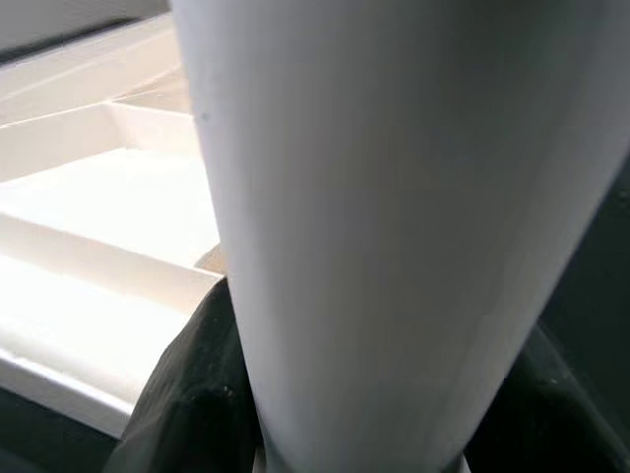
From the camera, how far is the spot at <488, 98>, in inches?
It's about 1.5 in away.
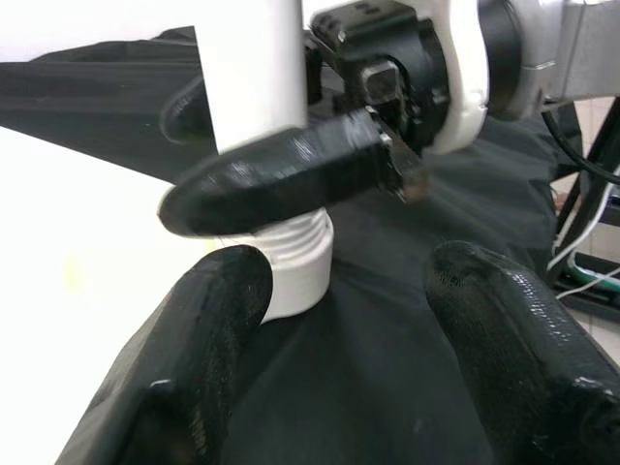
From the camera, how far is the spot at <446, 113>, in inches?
It's about 5.2 in away.
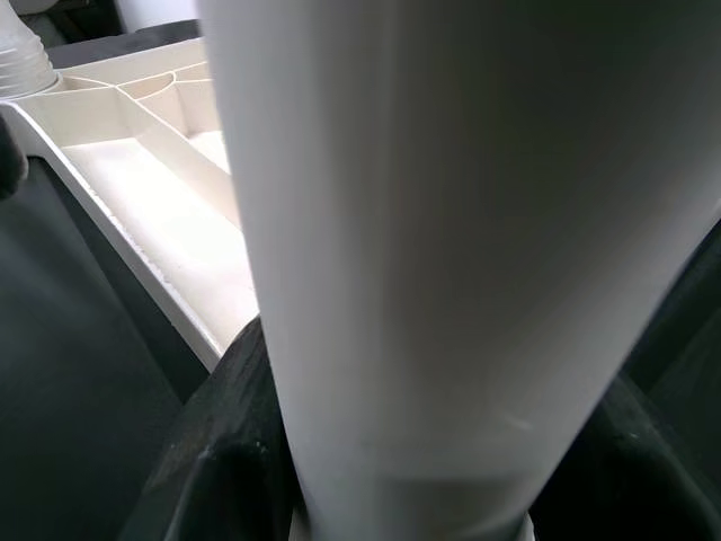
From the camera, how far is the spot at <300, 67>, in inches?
It's about 1.7 in away.
